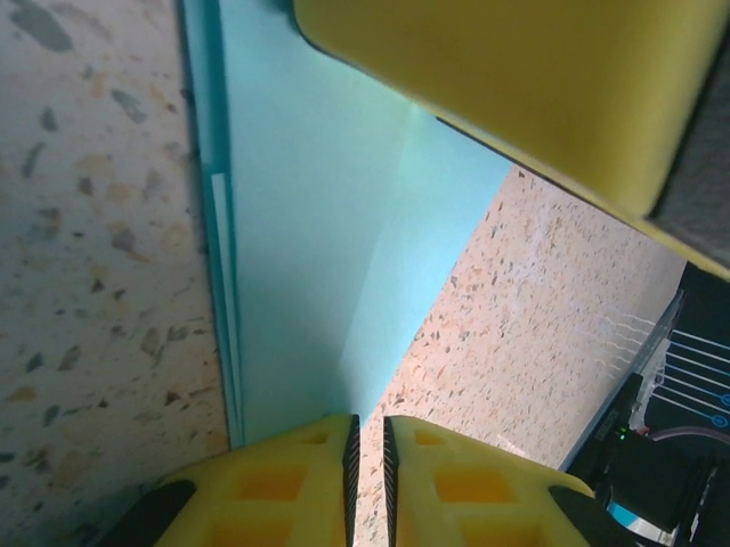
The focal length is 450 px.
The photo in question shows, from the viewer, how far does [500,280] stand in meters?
0.134

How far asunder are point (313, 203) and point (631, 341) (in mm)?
395

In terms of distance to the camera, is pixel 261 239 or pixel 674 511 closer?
pixel 261 239

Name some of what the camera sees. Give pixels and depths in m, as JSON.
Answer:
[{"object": "paper", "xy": [308, 227], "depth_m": 0.071}]

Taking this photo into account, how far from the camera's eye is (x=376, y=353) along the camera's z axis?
0.097 meters

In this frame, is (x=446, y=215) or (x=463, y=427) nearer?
(x=446, y=215)

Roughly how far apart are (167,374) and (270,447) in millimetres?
23

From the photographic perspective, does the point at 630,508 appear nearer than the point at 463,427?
No

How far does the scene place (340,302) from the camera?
0.272ft

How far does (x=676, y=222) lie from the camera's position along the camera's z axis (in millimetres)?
33

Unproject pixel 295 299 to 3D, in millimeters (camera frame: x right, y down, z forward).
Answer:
(-11, 4, 74)

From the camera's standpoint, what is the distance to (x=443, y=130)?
0.089 meters

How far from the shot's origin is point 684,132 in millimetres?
30

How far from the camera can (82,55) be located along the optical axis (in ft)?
0.141

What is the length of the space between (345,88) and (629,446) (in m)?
0.409

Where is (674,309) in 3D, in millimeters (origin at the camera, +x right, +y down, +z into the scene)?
(395, 47, 561)

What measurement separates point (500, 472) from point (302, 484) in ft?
0.097

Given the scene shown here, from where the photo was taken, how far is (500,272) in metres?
0.132
